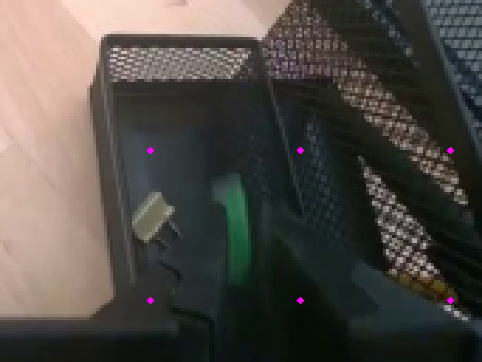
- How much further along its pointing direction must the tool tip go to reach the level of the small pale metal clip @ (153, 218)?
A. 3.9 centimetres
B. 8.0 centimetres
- A. 3.9 centimetres
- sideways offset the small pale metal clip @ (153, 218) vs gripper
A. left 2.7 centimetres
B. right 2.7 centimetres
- A. left 2.7 centimetres
